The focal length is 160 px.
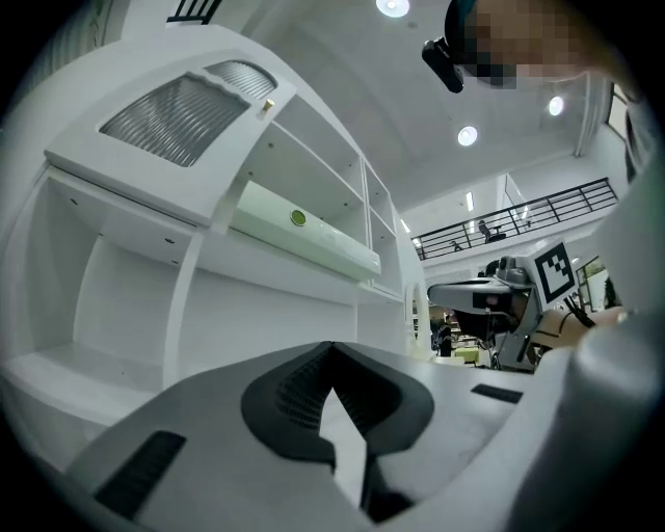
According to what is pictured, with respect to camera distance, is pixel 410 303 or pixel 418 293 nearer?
pixel 410 303

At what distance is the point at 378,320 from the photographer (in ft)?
2.243

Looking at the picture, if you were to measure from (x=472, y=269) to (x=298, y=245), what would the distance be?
5027 mm

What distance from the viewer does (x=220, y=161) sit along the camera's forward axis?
0.579 feet

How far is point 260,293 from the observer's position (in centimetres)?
44.1

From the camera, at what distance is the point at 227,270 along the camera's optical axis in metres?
0.334

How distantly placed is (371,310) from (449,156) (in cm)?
616.1

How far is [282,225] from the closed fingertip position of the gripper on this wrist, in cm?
16.7

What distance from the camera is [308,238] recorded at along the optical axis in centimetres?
23.8

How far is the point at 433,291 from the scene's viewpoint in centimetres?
24.0

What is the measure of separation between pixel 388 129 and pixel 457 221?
164.49 inches

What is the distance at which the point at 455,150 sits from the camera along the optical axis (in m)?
3.592

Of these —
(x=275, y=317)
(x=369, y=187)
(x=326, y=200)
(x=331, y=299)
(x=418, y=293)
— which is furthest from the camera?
(x=418, y=293)

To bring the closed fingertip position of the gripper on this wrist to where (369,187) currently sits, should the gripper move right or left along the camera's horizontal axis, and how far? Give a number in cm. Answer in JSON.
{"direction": "right", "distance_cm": 19.7}

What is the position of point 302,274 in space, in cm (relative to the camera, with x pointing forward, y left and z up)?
(33.0, 6.3, -1.9)

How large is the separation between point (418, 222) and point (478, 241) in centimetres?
230.8

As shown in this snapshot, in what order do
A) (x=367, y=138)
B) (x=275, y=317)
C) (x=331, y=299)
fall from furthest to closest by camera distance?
1. (x=367, y=138)
2. (x=331, y=299)
3. (x=275, y=317)

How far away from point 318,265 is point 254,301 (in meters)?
0.252

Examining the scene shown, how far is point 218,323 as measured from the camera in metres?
0.336

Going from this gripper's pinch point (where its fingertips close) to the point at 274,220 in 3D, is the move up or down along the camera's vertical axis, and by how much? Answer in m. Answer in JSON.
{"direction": "up", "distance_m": 0.115}

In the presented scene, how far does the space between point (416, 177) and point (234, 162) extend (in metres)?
6.234

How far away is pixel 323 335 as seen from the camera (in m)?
0.582

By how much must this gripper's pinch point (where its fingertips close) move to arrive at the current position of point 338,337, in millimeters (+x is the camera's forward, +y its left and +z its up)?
(527, -17, -253)

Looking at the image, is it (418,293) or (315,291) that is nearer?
(315,291)

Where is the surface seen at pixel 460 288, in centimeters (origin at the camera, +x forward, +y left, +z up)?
(20.5, -20.2, -3.5)

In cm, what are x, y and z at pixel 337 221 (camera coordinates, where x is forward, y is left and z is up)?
(61.0, -1.9, 17.6)

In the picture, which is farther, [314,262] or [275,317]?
[275,317]
